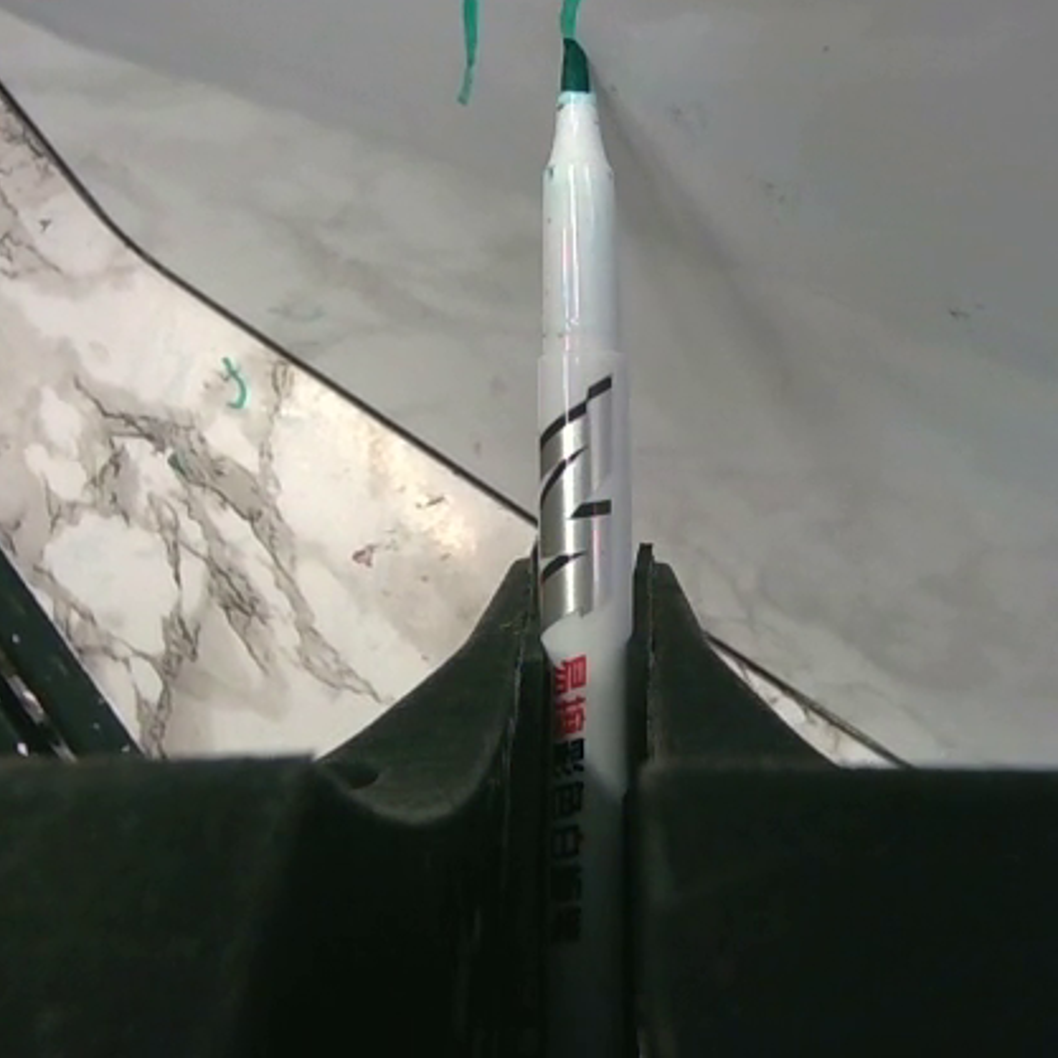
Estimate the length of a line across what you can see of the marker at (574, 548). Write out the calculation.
Actual span ≈ 1.0 cm
Edges: (539, 548), (633, 548)
Apparent span = 633 − 539 = 94 px
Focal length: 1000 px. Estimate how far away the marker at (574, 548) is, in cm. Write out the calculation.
Depth = focal length × actual span / apparent span = 1000 × 1.0 / 94 = 10.6 cm
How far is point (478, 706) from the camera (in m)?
0.09
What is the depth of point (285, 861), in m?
0.03
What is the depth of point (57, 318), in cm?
35.9
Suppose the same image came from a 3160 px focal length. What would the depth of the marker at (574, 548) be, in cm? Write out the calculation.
Depth = focal length × actual span / apparent span = 3160 × 1.0 / 94 = 33.6 cm
